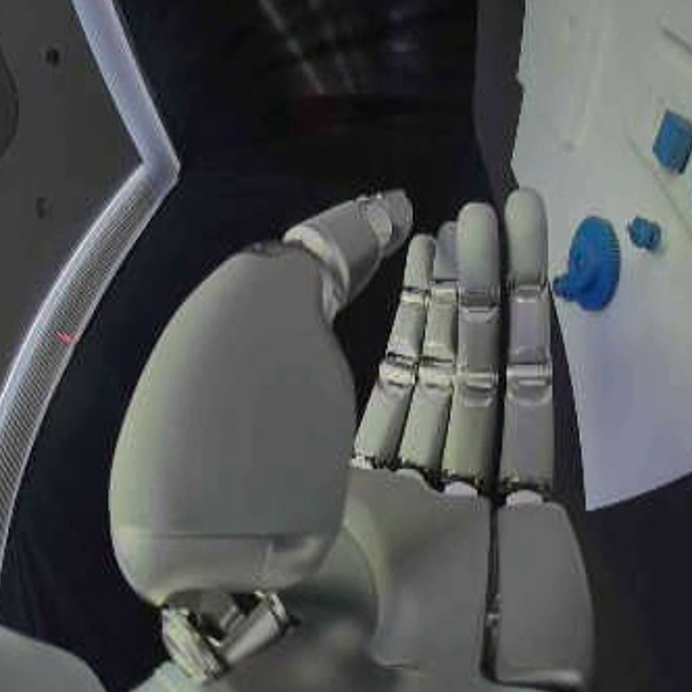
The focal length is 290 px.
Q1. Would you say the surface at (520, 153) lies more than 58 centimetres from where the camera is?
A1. no

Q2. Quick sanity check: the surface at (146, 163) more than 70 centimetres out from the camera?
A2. yes

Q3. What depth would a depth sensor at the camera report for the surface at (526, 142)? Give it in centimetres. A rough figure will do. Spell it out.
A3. twenty-three centimetres

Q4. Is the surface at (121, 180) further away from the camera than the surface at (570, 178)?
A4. yes

